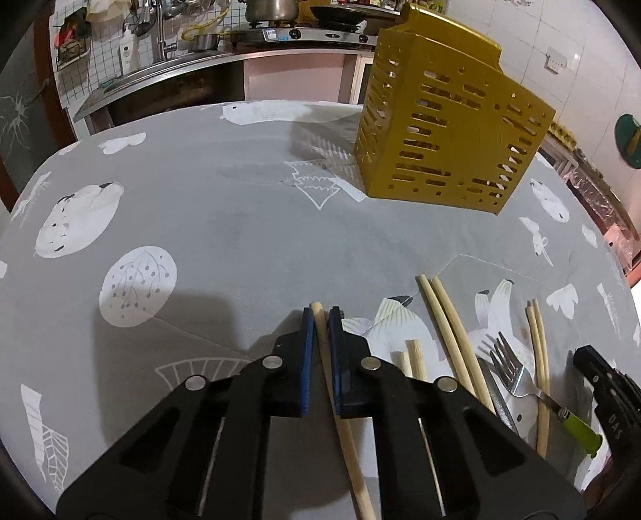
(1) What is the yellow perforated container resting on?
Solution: The grey patterned tablecloth
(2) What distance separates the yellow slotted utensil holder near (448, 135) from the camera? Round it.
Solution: 14 centimeters
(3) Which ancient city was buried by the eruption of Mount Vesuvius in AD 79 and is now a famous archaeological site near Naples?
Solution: The city was Pompeii.
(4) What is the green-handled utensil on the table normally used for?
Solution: Picking up and eating food
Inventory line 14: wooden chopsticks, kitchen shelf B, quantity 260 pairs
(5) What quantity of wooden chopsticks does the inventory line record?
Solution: 260 pairs
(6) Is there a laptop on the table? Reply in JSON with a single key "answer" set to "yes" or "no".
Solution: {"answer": "no"}
